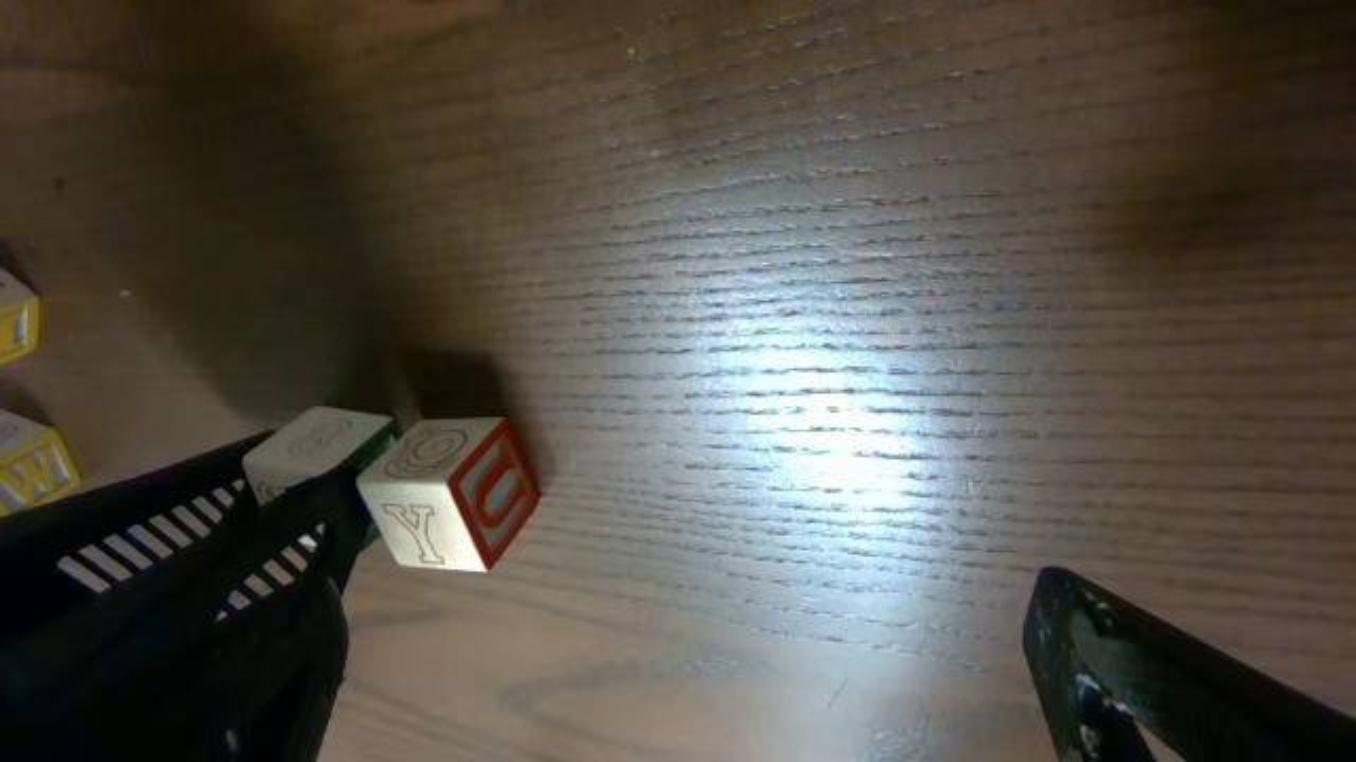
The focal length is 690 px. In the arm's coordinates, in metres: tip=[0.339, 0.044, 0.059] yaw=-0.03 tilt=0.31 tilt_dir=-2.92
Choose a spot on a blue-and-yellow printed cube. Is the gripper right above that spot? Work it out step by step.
Blue-and-yellow printed cube: at (39, 477)
Going straight down, the gripper lands at: (769, 388)
Gap right in the picture ~ -0.285 m
Gap up in the picture ~ -0.091 m
Picture right, in the arm's axes = (cos(yaw), sin(yaw)) = (cos(-0.03), sin(-0.03)) = (1.000, -0.030)
Picture up, in the arm's axes = (-sin(yaw), cos(yaw)) = (0.030, 1.000)
Move = gap right * picture right + gap up * picture up = -0.285 * (1.000, -0.030) + (-0.091) * (0.030, 1.000) = (-0.288, -0.082) m
New position = tip + move = (0.339, 0.044) + (-0.288, -0.082) = (0.051, -0.038) m
Distance to move = sqrt((-0.288)**2 + (-0.082)**2) = 0.299 m
Lined up (within 0.02 m)? 0.299 >= 0.02, so no
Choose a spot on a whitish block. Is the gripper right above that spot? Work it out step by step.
Whitish block: at (450, 487)
Going straight down, the gripper lands at: (769, 388)
Gap right in the picture ~ -0.068 m
Gap up in the picture ~ -0.024 m
Picture right, in the arm's axes = (cos(yaw), sin(yaw)) = (cos(-0.03), sin(-0.03)) = (1.000, -0.030)
Picture up, in the arm's axes = (-sin(yaw), cos(yaw)) = (0.030, 1.000)
Move = gap right * picture right + gap up * picture up = -0.068 * (1.000, -0.030) + (-0.024) * (0.030, 1.000) = (-0.069, -0.022) m
New position = tip + move = (0.339, 0.044) + (-0.069, -0.022) = (0.270, 0.022) m
Distance to move = sqrt((-0.069)**2 + (-0.022)**2) = 0.072 m
Lined up (within 0.02 m)? 0.072 >= 0.02, so no
